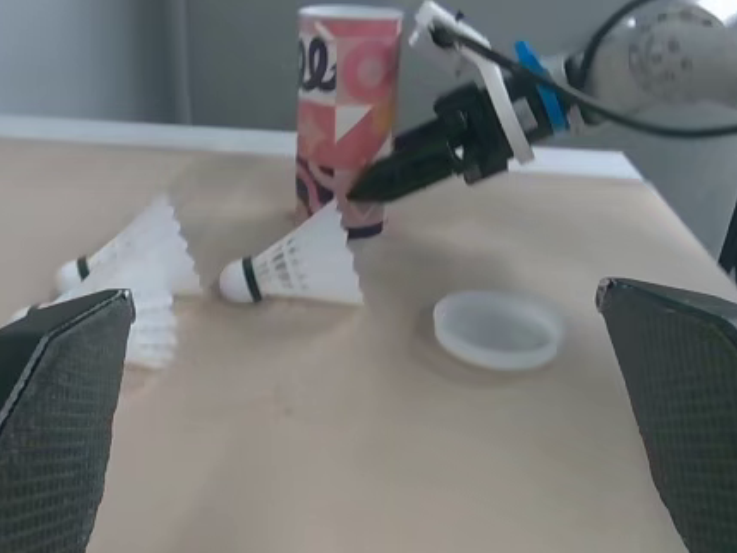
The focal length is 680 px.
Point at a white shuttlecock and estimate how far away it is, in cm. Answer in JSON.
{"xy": [311, 267], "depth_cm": 36.6}
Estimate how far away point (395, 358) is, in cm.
34.5
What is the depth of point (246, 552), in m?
0.231
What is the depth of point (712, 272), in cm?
43.2
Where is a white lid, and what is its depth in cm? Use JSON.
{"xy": [493, 330], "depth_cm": 36.2}
